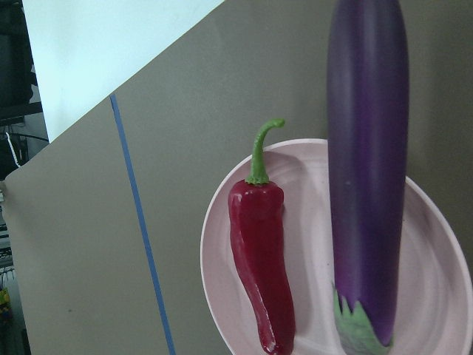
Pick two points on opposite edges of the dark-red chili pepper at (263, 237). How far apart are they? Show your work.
True size ~ 4.0 cm
Opposite edges: (230, 239), (283, 236)
Apparent size = sqrt((283 - 230)**2 + (239 - 236)**2) = 53 px
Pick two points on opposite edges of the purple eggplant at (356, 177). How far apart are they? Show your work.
True size ~ 3.9 cm
Opposite edges: (329, 177), (404, 177)
Apparent size = 404 - 329 = 75 px
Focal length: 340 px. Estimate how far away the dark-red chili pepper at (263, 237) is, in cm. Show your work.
Depth = focal length * true size / apparent size = 340 * 4.0 / 53 = 25.7 cm
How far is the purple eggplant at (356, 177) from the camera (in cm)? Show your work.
Depth = focal length * true size / apparent size = 340 * 3.9 / 75 = 17.7 cm
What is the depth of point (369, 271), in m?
0.193
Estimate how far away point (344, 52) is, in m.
0.183
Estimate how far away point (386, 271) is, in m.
0.194
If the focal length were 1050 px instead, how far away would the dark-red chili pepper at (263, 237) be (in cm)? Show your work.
Depth = focal length * true size / apparent size = 1050 * 4.0 / 53 = 79.2 cm
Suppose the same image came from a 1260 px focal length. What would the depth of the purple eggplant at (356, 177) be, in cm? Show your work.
Depth = focal length * true size / apparent size = 1260 * 3.9 / 75 = 65.5 cm
